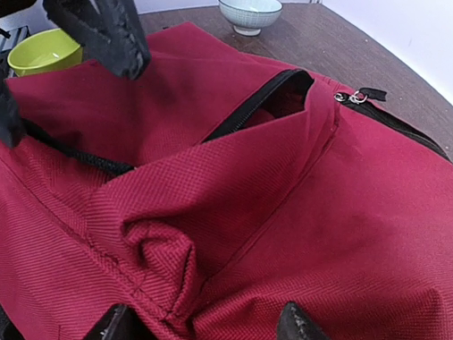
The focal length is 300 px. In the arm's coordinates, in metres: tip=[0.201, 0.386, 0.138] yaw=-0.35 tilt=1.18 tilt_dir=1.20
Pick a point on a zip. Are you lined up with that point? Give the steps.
Zip: pixel (356, 101)
Where the gripper would land if lowered vertically: (204, 318)
Offset right in the image ≈ 0.148 m
Offset up in the image ≈ 0.189 m
Image right, in the arm's axes = (cos(yaw), sin(yaw)) = (cos(-0.35), sin(-0.35)) = (0.939, -0.343)
Image up, in the arm's axes = (-sin(yaw), cos(yaw)) = (0.343, 0.939)
Move = offset right * image right + offset up * image up = 0.148 * (0.939, -0.343) + 0.189 * (0.343, 0.939) = (0.204, 0.127) m
Goal = tip + move = (0.201, 0.386) + (0.204, 0.127) = (0.405, 0.513) m
Distance to move = sqrt(0.204^2 + 0.127^2) = 0.240 m
Lined up (within 0.02 m)? 0.240 >= 0.02, so no
